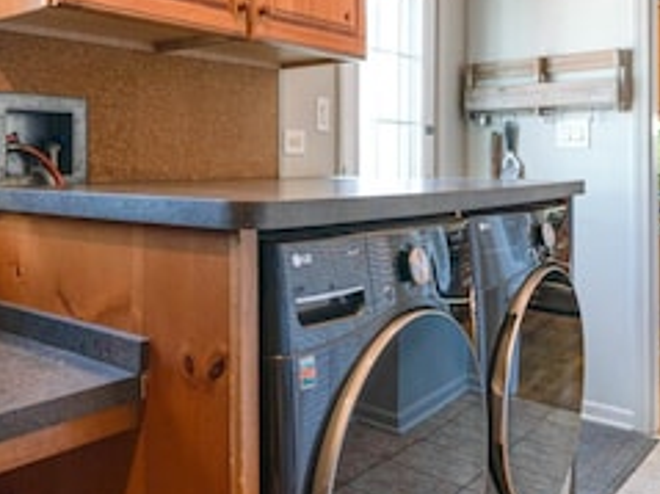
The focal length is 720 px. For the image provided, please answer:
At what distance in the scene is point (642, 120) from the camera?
346cm

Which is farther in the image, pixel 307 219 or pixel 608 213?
pixel 608 213

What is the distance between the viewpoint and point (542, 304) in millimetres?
1892

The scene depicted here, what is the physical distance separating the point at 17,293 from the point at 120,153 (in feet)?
2.26

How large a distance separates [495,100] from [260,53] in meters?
1.75

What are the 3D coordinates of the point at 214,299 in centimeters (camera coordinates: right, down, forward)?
(-18, 7, 104)

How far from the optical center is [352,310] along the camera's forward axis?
1.20 m

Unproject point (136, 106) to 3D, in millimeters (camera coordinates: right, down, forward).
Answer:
(-549, -399, 1935)

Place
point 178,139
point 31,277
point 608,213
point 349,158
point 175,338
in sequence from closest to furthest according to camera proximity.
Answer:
1. point 175,338
2. point 31,277
3. point 178,139
4. point 349,158
5. point 608,213

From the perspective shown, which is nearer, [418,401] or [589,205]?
[418,401]

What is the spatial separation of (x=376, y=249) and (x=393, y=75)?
2.28 meters

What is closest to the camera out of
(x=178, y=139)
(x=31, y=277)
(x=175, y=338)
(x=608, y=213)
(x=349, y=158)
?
(x=175, y=338)

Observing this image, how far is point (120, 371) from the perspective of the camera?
113cm

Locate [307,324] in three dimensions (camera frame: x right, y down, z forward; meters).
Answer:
(-0.05, 0.11, 1.11)

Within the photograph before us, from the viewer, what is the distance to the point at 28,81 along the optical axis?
5.36 feet

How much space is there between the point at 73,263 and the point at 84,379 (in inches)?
9.0

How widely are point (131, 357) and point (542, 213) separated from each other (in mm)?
1190

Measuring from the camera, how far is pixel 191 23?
1.65 metres

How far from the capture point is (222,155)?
7.48 feet

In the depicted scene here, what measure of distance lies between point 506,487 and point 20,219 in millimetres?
1200

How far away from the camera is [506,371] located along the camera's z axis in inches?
66.9

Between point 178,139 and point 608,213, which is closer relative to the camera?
point 178,139

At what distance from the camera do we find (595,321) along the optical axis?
3.61 metres
